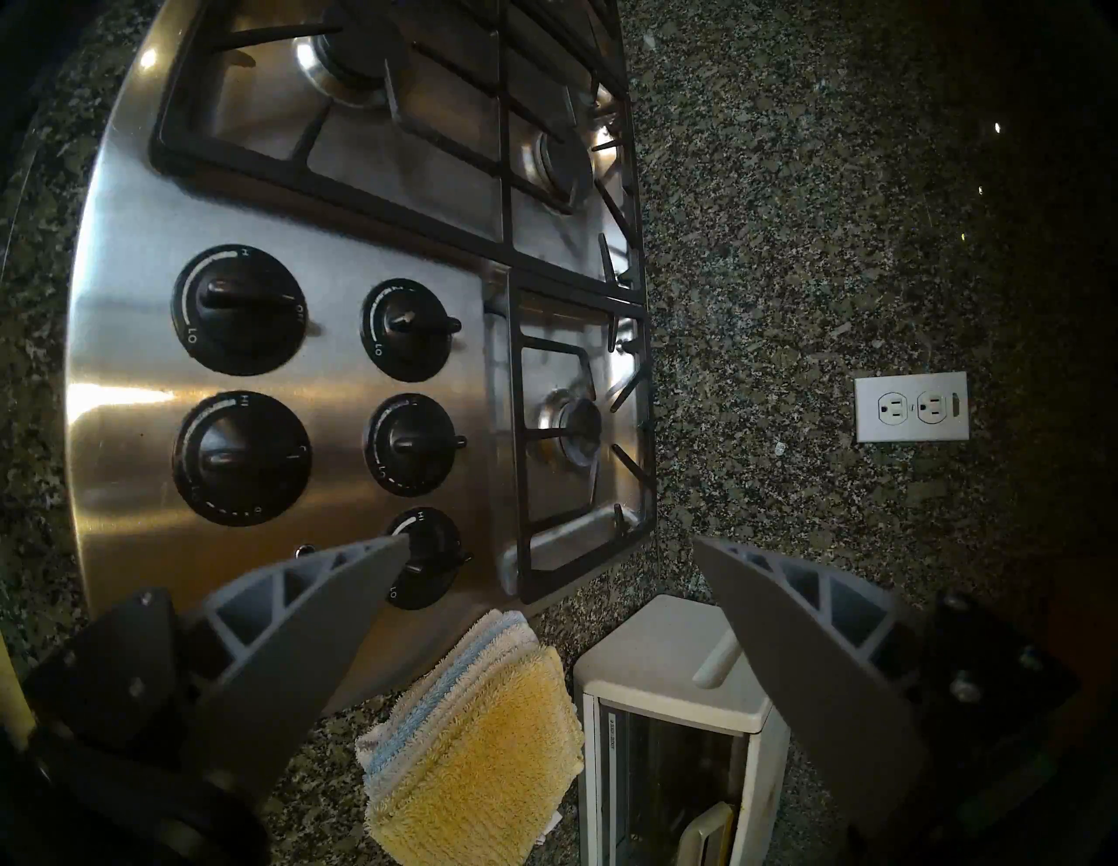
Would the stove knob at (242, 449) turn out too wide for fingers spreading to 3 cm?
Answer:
Yes.
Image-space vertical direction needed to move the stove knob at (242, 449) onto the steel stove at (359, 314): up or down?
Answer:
Up.
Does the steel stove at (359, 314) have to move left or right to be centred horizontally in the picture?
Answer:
Right.
